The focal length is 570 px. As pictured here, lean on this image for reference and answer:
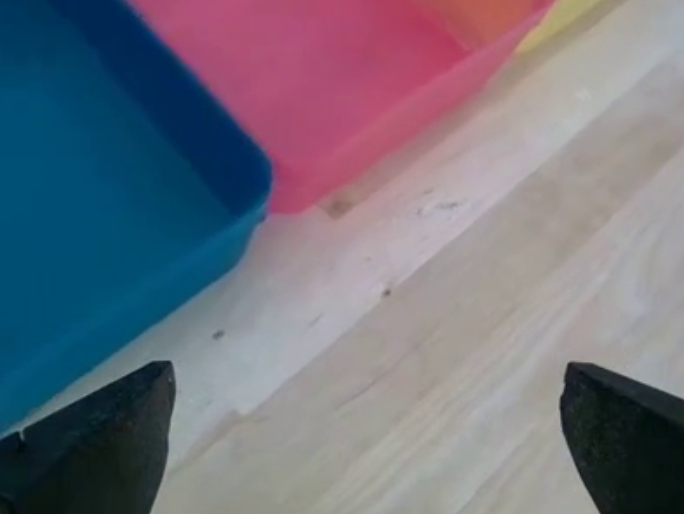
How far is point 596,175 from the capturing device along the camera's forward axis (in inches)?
13.31

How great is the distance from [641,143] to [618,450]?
1.026 feet

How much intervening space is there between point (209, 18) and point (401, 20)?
0.382 ft

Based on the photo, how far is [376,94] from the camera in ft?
1.087

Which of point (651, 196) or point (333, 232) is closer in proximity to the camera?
point (333, 232)

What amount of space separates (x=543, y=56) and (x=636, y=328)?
0.581 feet

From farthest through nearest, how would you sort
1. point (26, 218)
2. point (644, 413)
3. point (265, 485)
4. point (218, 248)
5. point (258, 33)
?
1. point (258, 33)
2. point (26, 218)
3. point (265, 485)
4. point (218, 248)
5. point (644, 413)

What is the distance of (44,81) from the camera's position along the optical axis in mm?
296

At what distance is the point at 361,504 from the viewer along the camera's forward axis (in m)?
0.245

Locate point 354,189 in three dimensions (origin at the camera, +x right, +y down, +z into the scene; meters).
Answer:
(0.006, -0.036, 0.305)

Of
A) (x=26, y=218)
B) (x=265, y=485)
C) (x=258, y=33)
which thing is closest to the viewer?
(x=265, y=485)

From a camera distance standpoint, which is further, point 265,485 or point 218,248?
point 265,485

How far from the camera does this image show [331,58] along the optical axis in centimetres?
33.5

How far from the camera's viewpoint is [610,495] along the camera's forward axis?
0.092 metres

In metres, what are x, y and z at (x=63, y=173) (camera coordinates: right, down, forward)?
(-0.141, -0.042, 0.279)

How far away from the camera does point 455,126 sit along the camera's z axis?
33.3 cm

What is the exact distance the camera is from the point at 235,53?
32.5 cm

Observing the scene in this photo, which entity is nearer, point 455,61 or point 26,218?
point 26,218

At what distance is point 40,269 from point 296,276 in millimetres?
122

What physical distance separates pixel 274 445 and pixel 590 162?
0.797 feet

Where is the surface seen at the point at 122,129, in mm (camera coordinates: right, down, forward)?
(-116, -67, 293)

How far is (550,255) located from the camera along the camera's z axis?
1.023 feet

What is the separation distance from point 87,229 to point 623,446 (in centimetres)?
25.2
